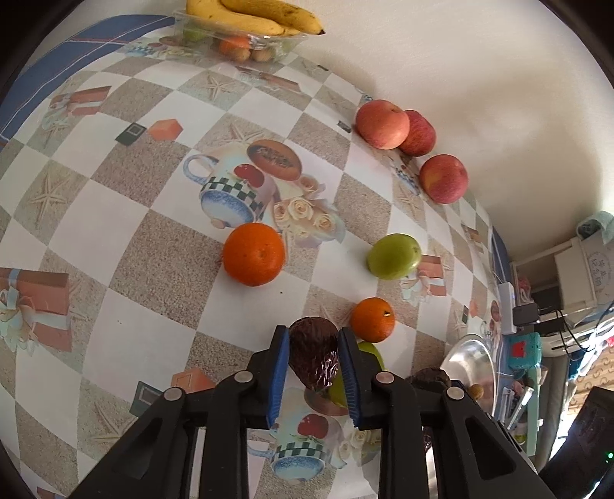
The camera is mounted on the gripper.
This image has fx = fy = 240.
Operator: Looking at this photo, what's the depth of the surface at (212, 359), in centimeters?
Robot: 13.1cm.
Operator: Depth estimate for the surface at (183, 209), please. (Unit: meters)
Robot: 0.145m.
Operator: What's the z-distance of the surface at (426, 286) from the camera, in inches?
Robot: 9.8in.
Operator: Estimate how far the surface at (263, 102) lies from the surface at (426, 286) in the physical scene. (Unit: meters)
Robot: 0.277m.
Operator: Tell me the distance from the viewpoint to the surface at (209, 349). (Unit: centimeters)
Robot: 13.2cm.
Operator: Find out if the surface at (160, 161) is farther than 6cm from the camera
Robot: Yes.
